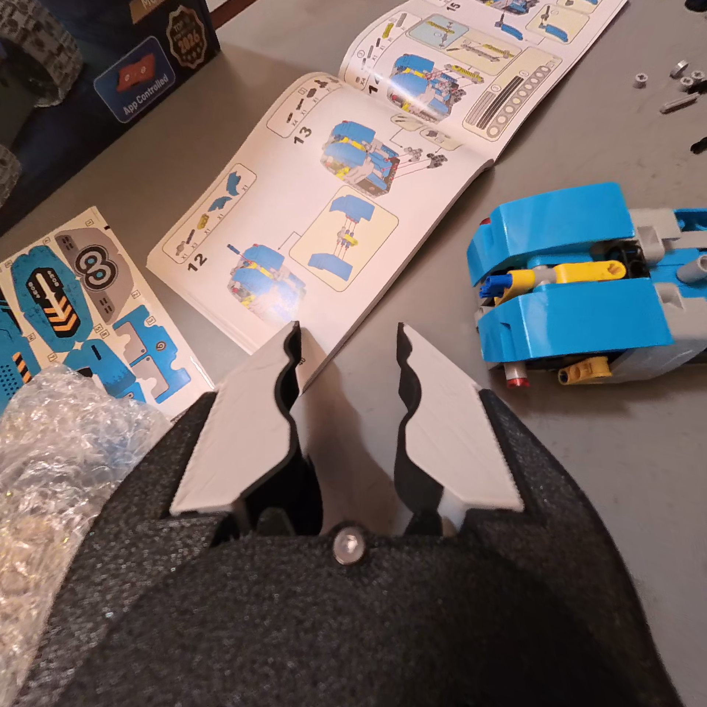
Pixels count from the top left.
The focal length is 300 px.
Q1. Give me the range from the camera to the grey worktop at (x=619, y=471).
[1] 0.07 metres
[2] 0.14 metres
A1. 2

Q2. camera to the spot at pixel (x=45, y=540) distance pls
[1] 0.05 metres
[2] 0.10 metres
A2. 2

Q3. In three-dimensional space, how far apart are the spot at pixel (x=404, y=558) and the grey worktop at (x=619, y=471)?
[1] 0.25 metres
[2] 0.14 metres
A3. 2

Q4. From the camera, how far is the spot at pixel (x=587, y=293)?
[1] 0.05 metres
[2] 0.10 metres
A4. 2

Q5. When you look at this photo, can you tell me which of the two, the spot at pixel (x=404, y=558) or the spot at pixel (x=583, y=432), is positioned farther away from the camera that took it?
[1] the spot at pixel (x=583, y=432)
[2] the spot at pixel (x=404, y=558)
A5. 1

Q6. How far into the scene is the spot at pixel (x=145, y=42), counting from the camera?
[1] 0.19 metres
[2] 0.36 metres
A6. 1

